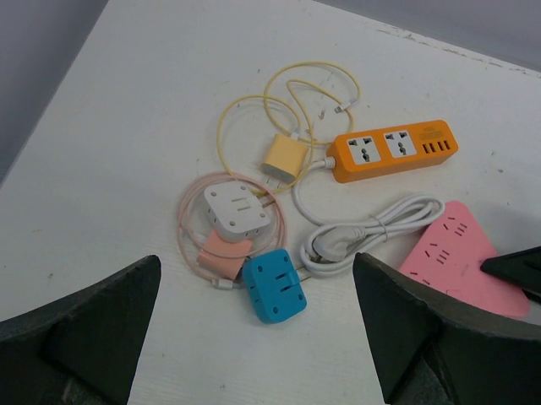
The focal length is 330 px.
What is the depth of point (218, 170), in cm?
37.3
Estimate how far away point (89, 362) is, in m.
0.090
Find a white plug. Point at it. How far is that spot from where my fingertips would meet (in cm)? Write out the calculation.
Where the fingertips would meet: at (257, 259), depth ≈ 14.8 cm
White plug: at (235, 213), depth ≈ 32.3 cm
Forward = object depth − fingertip depth = 32.3 − 14.8 = 17.5 cm
Right of the fingertips ≈ -3.1 cm
Down from the fingertips ≈ -1.7 cm
Distance = √(forward² + right² + down²) = √(17.5² + (-3.1)² + (-1.7)²) = 17.9 cm
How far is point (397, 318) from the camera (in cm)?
9.9
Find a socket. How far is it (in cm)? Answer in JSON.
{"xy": [445, 259], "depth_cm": 33.4}
